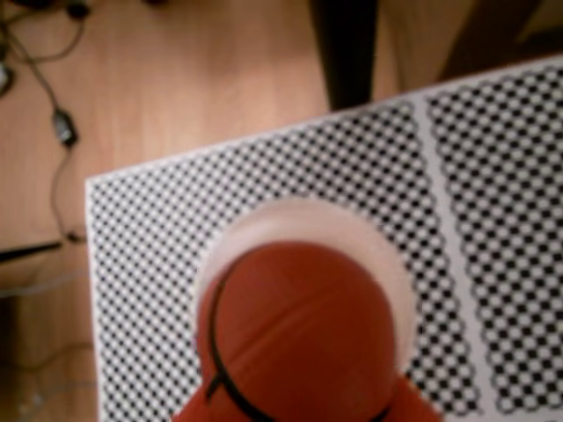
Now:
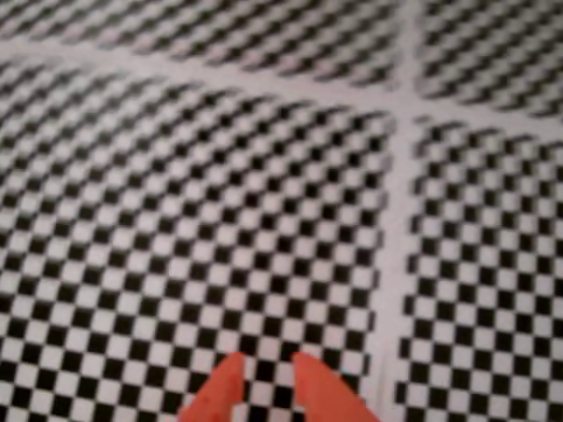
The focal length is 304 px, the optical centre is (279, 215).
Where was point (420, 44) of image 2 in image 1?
[491, 375]
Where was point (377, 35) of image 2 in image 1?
[464, 377]
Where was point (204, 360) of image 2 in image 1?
out of view
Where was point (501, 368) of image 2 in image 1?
out of view
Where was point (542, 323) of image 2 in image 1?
out of view
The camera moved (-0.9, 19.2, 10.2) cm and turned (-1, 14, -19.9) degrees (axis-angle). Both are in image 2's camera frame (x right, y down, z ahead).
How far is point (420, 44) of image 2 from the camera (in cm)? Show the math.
In image 1: (491, 375)
Lens distortion: small
Without the rotation = (491, 375) rotated by (1, -14, 19.9) degrees = (339, 396)
Shift in y = 396 - 44 = 352 px
Pixels from centre = 396 - 215 = 181 px
Depth = (focal length * move down - pixels from centre * move ahead) / shift = (304 * 19.2 - 181 * 10.2) / 352 = (5836.8 - 1846.2) / 352 = 3990.6 / 352 = 11.3 cm
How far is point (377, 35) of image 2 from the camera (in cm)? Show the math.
In image 1: (464, 377)
Lens distortion: small
Without the rotation = (464, 377) rotated by (1, -14, 19.9) degrees = (318, 393)
Shift in y = 393 - 35 = 358 px
Pixels from centre = 393 - 215 = 178 px
Depth = (focal length * move down - pixels from centre * move ahead) / shift = (304 * 19.2 - 178 * 10.2) / 358 = (5836.8 - 1815.6) / 358 = 4021.2 / 358 = 11.2 cm
